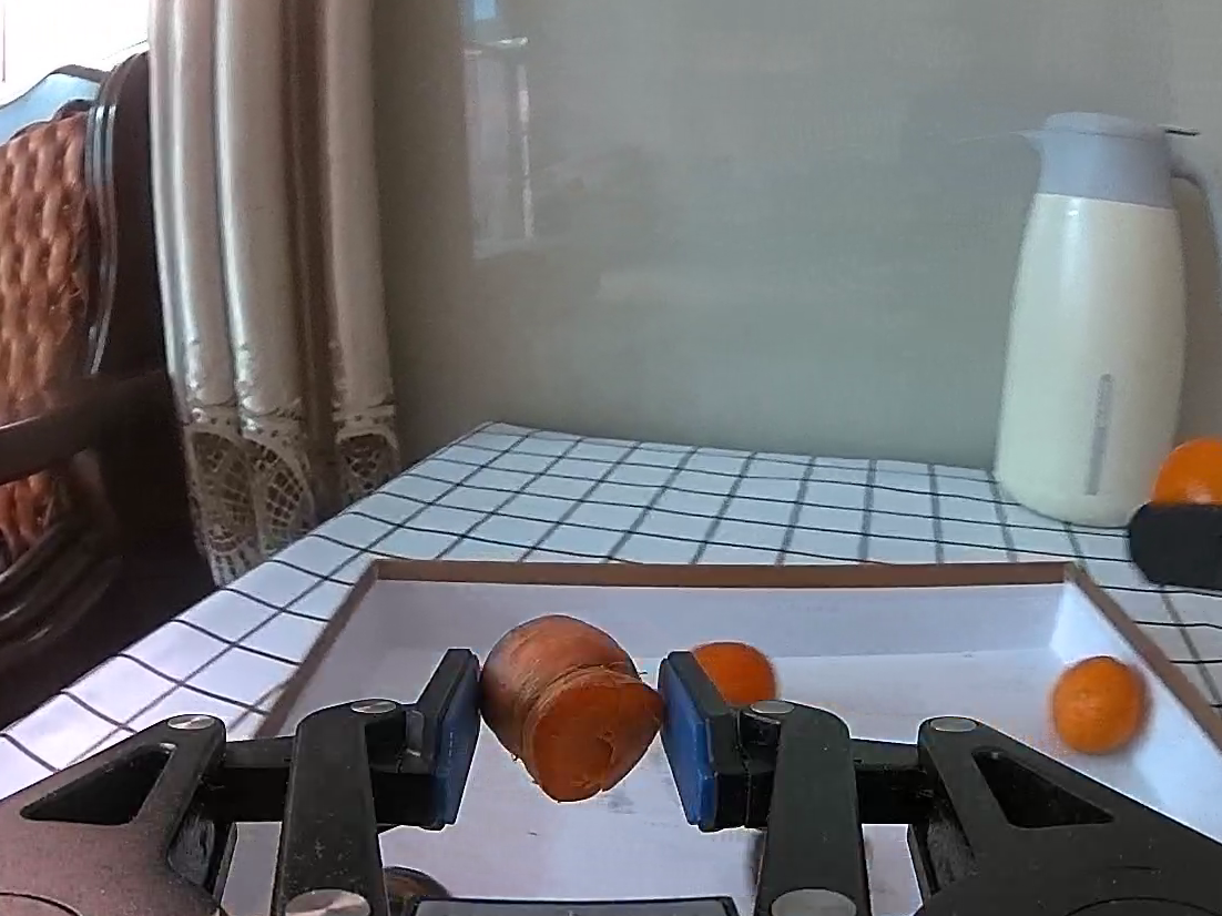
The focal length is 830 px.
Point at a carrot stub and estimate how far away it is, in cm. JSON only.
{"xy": [562, 694], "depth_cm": 13.1}
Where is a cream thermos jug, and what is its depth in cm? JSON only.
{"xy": [1099, 314], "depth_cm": 43.6}
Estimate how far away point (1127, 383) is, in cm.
43.7
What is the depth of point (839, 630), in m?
0.349
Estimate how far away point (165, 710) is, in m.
0.323
